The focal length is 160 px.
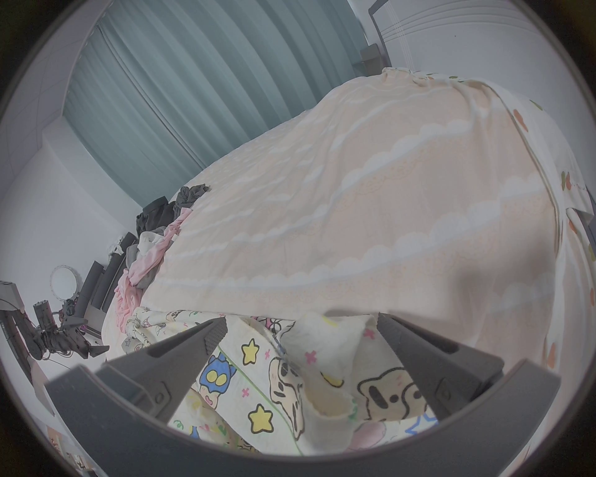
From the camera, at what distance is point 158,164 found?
1.356 meters

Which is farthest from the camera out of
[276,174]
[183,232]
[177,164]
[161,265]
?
[177,164]

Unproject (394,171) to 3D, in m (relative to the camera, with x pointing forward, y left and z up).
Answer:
(0.112, -0.078, 0.054)

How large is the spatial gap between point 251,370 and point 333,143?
255 millimetres

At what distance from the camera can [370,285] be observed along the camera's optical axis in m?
0.110

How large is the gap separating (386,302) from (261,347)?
4.02 inches

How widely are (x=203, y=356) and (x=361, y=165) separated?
0.596 feet

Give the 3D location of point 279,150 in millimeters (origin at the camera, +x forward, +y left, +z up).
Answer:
(411, 51, 244)

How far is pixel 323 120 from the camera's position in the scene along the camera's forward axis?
0.316 m

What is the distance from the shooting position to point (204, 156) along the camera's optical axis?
1332 mm

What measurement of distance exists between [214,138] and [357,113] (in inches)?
58.60

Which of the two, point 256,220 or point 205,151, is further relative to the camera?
point 205,151

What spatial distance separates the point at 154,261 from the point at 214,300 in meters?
0.380

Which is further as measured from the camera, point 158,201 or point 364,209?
point 158,201

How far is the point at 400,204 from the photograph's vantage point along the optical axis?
106mm

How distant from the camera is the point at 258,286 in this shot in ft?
0.596

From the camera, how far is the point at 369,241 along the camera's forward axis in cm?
11.9

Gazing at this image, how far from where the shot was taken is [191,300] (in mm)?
233

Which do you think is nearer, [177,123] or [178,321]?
[178,321]

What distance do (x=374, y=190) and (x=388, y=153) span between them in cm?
3.6

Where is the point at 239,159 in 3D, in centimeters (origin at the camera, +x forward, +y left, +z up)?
(71.1, 28.7, 38.9)

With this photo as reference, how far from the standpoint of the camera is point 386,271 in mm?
105

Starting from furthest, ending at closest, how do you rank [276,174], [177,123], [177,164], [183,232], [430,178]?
[177,164]
[177,123]
[183,232]
[276,174]
[430,178]
